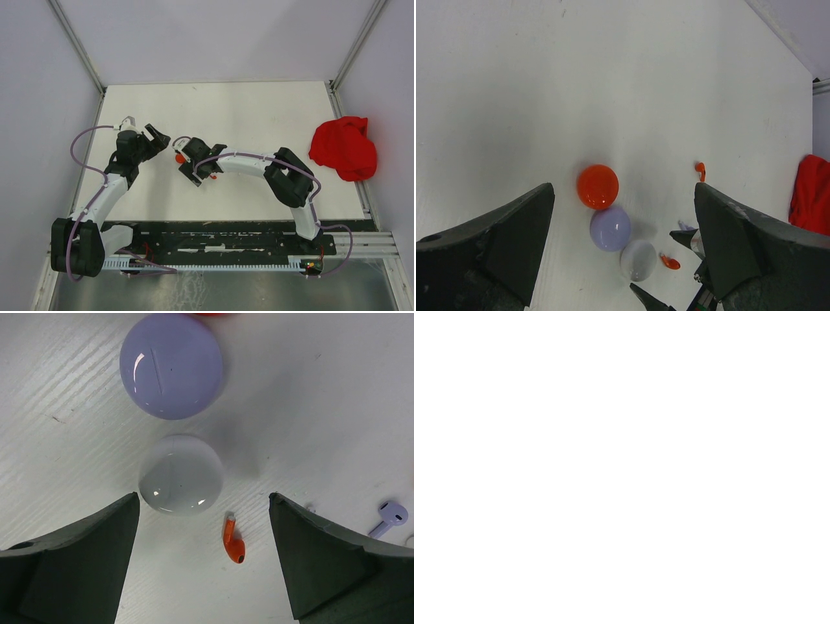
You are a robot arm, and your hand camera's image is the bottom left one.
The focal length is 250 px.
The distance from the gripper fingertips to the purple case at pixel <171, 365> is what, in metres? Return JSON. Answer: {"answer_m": 0.075}
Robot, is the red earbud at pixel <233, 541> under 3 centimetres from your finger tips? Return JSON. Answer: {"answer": false}
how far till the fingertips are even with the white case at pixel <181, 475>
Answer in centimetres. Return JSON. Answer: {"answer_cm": 0.9}
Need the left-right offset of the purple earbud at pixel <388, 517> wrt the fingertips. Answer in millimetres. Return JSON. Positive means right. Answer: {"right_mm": 128}
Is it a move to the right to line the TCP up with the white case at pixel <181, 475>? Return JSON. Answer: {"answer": false}
